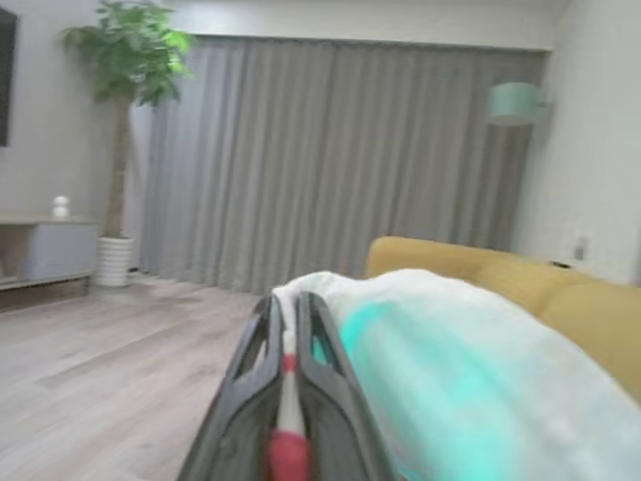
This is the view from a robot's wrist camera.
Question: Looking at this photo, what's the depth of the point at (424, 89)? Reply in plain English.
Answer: The distance from the camera to the point at (424, 89) is 3550mm.

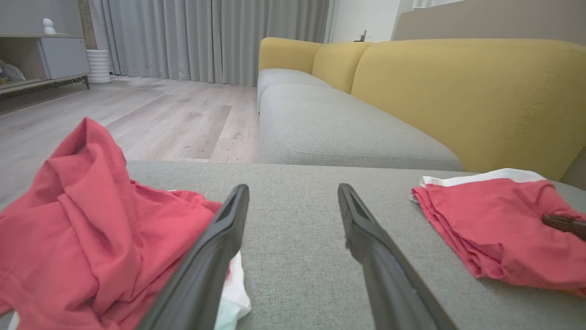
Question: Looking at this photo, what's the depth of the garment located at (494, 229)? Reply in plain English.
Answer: The distance from the camera to the garment located at (494, 229) is 220mm.

